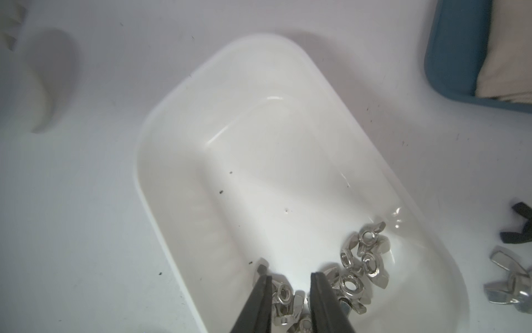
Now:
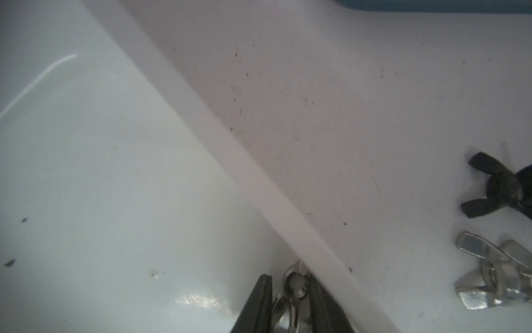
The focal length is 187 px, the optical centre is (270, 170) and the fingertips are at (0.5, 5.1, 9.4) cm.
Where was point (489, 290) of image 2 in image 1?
[509, 292]
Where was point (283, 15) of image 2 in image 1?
[400, 93]
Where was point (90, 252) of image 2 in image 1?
[259, 190]
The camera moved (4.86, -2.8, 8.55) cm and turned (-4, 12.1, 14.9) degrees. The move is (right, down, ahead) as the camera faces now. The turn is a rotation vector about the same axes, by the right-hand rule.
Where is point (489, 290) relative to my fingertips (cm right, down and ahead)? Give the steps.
Same point in image 1: (509, 292)
Lens distortion: small
Corrected for the turn = (509, 292) rotated by (4, -12.1, -14.9) degrees = (437, 207)
Parallax in y = 207 − 290 = -83 px
Pixels from centre = 207 − 170 = 37 px
Depth = (focal length × move down − pixels from centre × move ahead) / parallax = (187 × (-2.8) − 37 × 8.55) / (-83) = (-523.6 − 316.35) / (-83) = -839.95 / (-83) = 10.1 cm
Right of the camera ≈ 11.9 cm
Down from the camera ≈ 6.1 cm
From the fingertips = (right, down, depth) − fingertips = (11.9, 6.1, 10.1) − (0.5, 5.1, 9.4) = (11.4, 1.0, 0.7) cm
If I closed now, would that point be between the fingertips? no
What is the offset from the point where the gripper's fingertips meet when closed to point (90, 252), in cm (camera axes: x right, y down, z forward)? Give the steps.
Same point in image 1: (259, 190)
Lens distortion: small
Corrected for the turn = (259, 190) rotated by (4, -12.1, -14.9) degrees = (223, 185)
Parallax in x = 223 − 90 = 133 px
Pixels from centre = 223 − 270 = -47 px
Depth = (focal length × move right − pixels from centre × move ahead) / parallax = (187 × 4.86 − (-47) × 8.55) / 133 = (908.82 − (-401.85)) / 133 = 1310.67 / 133 = 9.9 cm
Right of the camera ≈ -9.6 cm
Down from the camera ≈ 4.0 cm
From the fingertips = (right, down, depth) − fingertips = (-9.6, 4.0, 9.9) − (0.5, 5.1, 9.4) = (-10.1, -1.1, 0.5) cm
If I closed now, would that point be between the fingertips? no
